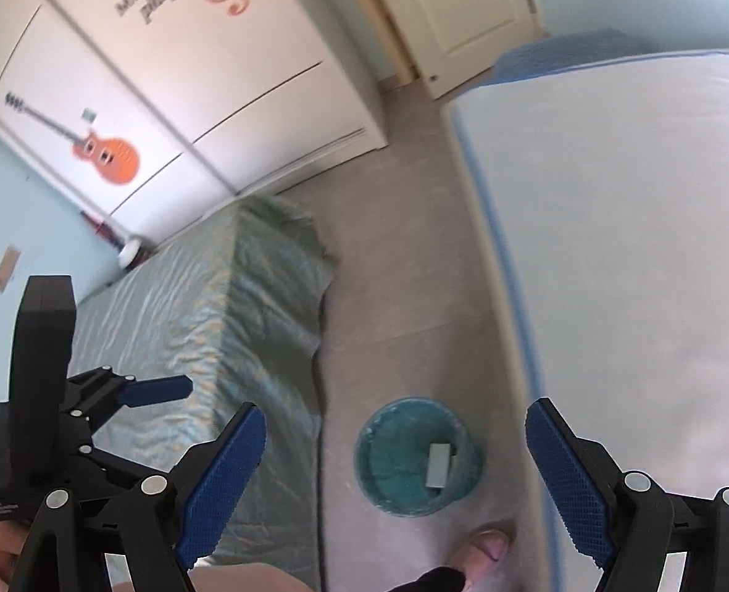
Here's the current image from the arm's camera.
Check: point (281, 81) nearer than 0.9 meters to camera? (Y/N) N
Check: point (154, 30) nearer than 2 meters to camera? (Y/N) Y
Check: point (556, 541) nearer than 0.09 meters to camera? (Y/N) N
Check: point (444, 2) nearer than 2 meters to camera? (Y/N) Y
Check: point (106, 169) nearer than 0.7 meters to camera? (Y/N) N
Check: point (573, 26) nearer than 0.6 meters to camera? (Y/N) N
